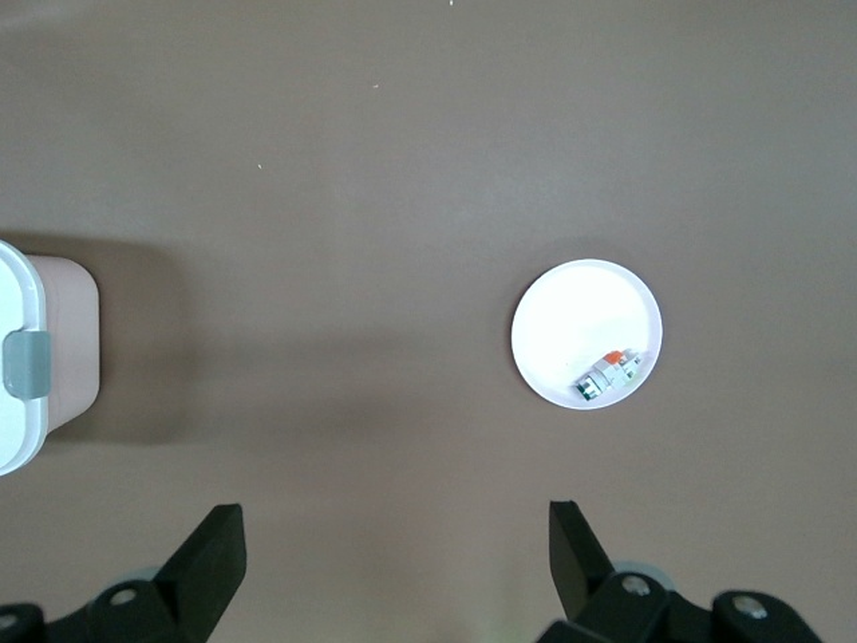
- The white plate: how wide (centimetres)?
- ~18.6 centimetres
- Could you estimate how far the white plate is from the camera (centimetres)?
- ~63.8 centimetres
